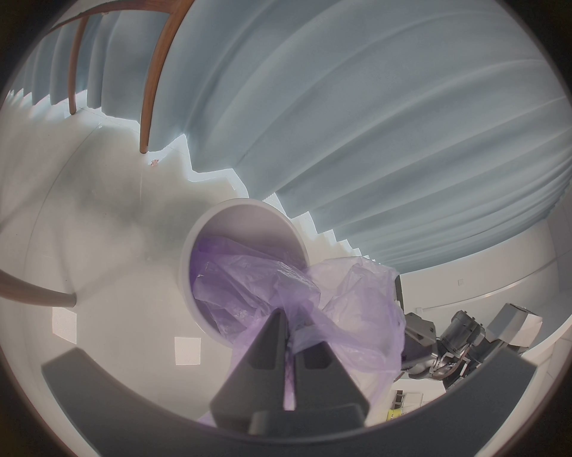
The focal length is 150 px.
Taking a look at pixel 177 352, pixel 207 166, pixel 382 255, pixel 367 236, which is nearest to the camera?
pixel 177 352

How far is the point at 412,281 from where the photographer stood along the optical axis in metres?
1.573

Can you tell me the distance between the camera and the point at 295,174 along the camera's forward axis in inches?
16.22

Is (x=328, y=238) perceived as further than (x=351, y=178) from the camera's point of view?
Yes

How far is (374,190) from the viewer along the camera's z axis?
50.7 centimetres

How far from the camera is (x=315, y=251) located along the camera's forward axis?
27.92 inches

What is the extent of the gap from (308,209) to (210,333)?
1.596 feet

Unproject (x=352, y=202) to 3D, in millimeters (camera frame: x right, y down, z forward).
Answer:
(262, -103, 572)

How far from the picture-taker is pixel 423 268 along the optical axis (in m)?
1.474

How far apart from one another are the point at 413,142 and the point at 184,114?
59.6 centimetres

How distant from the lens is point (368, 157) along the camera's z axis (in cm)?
37.6

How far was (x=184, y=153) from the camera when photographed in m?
0.402

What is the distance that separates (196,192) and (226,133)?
0.632 feet

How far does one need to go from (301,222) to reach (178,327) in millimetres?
594

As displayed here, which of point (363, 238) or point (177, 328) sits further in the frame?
point (363, 238)

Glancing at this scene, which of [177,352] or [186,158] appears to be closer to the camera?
[177,352]

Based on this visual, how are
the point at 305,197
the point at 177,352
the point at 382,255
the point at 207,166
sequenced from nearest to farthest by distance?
the point at 177,352, the point at 207,166, the point at 305,197, the point at 382,255

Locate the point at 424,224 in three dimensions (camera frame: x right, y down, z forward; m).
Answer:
(0.743, -0.023, 0.649)

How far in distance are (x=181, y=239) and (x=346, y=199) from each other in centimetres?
57.6

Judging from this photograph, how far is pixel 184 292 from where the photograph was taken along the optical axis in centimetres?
14.1

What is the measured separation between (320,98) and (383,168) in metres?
0.247

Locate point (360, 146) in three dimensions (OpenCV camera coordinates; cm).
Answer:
(20.9, -22.8, 37.3)

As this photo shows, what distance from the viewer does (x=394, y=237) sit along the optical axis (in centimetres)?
81.1
